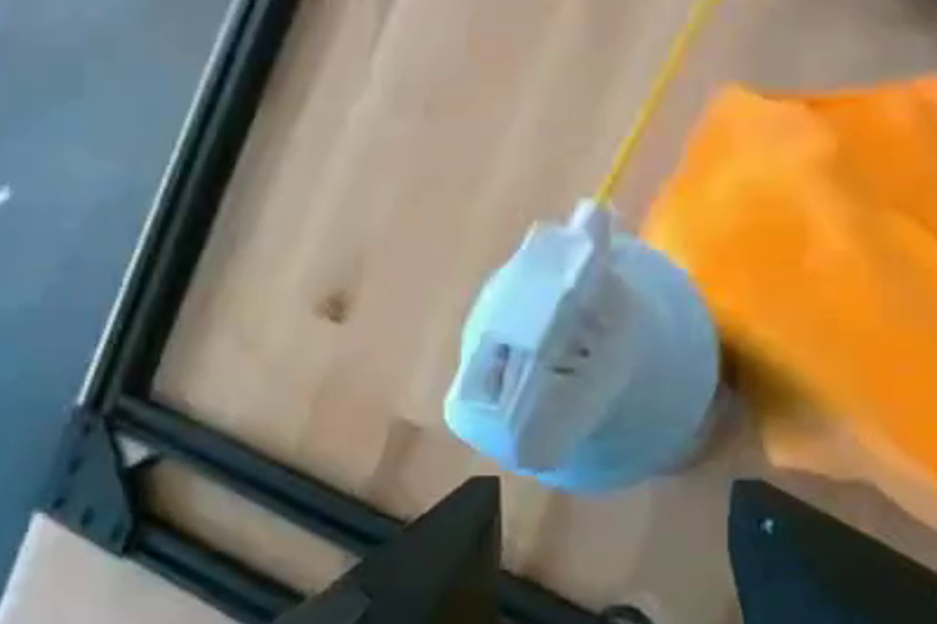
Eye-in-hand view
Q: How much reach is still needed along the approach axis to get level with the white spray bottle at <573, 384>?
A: Something like 5 cm.
